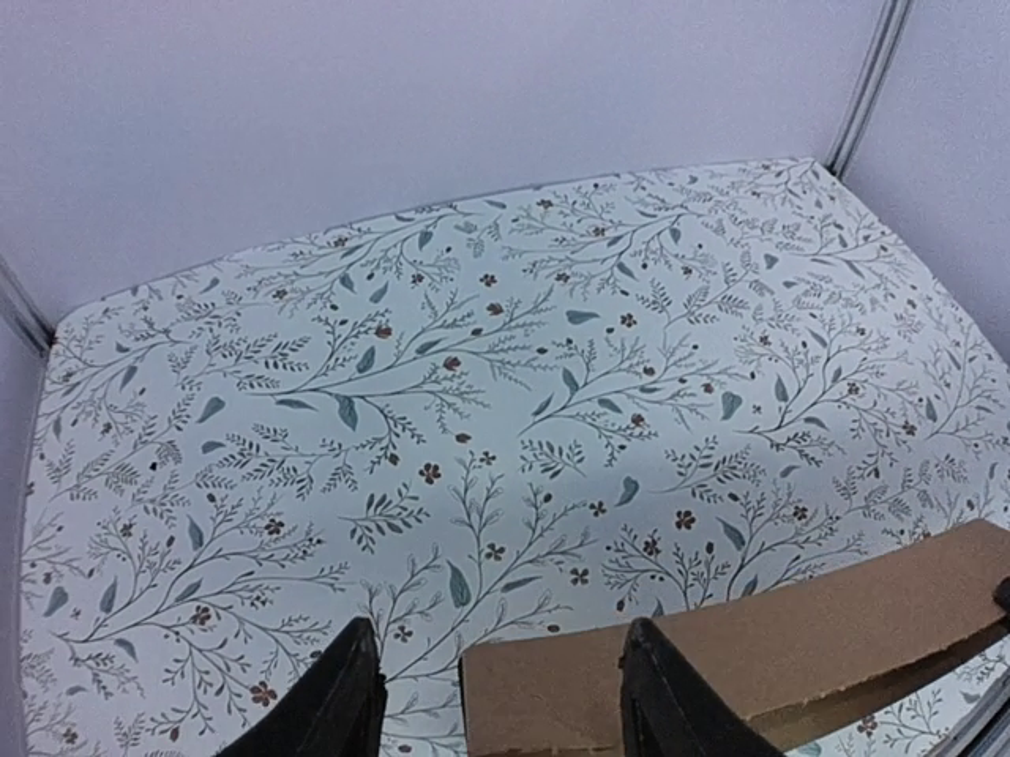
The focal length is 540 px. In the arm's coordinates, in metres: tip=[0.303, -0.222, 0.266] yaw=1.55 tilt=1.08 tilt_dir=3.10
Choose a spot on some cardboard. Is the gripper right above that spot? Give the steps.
Cardboard: pixel (818, 653)
Where the gripper would land: (492, 675)
Gap right in the image ≈ 0.102 m
Gap up in the image ≈ -0.005 m, ignoring height (the point only appears above the landing spot because of the viewpoint)
Image right, in the arm's axes = (cos(yaw), sin(yaw)) = (cos(1.55), sin(1.55)) = (0.021, 1.000)
Image up, in the arm's axes = (-sin(yaw), cos(yaw)) = (-1.000, 0.021)
Move = gap right × image right + gap up × image up = 0.102 × (0.021, 1.000) + (-0.005) × (-1.000, 0.021) = (0.007, 0.102) m
Target = tip + move = (0.303, -0.222) + (0.007, 0.102) = (0.310, -0.120) m
Length of the move = √(0.007² + 0.102²) = 0.102 m
Lined up (within 0.02 m)? 0.102 ≥ 0.02, so no
